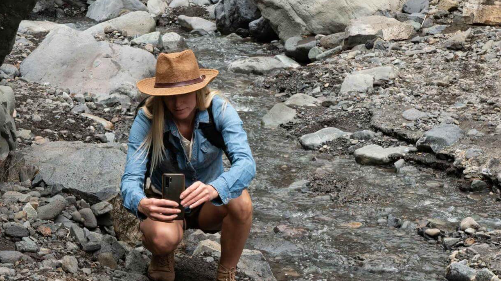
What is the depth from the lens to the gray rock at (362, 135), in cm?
825.8
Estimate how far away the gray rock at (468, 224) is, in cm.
569.9
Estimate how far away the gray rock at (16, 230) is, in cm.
413.7
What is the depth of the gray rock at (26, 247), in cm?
399.2
